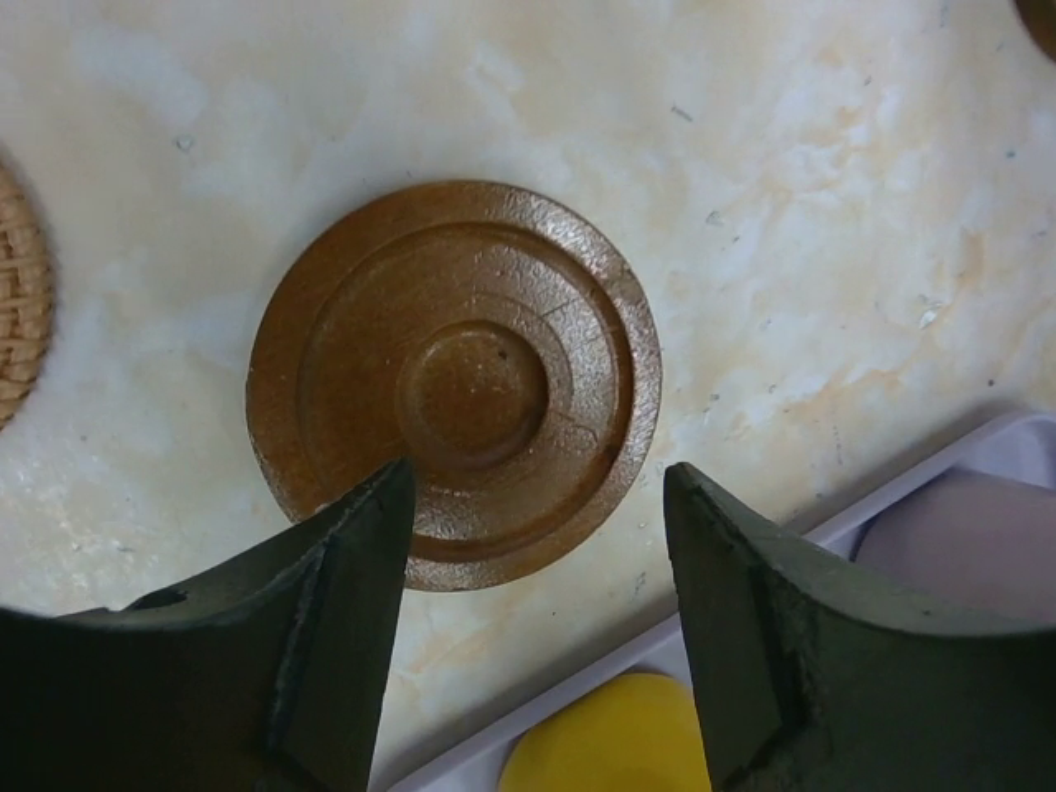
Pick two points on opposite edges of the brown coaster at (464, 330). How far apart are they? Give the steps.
Physical span ≈ 10.8 cm
Edge pixels: (284, 280), (632, 479)
Span in pixels = √((632 − 284)² + (479 − 280)²) = 401 px
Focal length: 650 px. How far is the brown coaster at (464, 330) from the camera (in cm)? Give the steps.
Distance = focal length × physical span ÷ span in pixels = 650 × 10.8 ÷ 401 = 17.5 cm
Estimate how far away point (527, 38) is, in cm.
16.3
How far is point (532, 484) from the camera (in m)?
0.181
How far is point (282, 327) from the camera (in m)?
0.149
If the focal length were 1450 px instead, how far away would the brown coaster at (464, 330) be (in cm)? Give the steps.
Distance = focal length × physical span ÷ span in pixels = 1450 × 10.8 ÷ 401 = 39.1 cm
